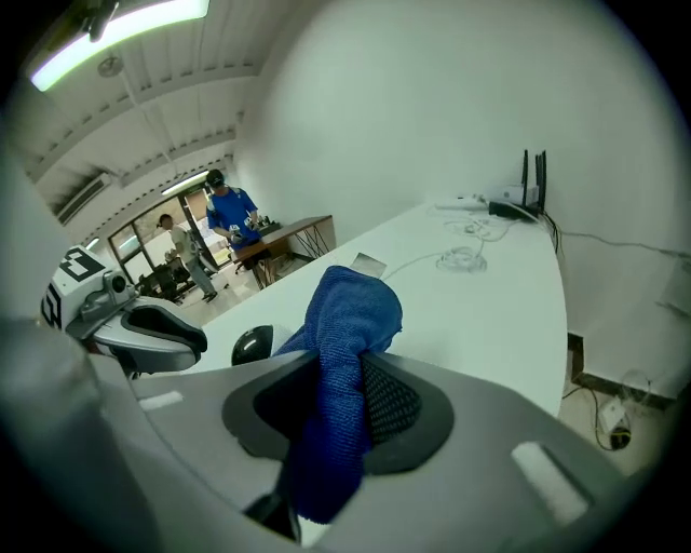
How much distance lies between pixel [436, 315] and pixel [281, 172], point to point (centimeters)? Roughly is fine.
210 centimeters

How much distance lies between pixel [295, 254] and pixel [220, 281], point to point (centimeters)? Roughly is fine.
189 centimeters

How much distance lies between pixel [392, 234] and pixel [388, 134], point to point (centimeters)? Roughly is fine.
66 centimeters

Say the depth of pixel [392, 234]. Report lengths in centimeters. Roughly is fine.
52 centimeters

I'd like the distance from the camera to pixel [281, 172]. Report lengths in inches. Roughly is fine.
66 inches

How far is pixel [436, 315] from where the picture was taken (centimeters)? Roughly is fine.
21 centimeters

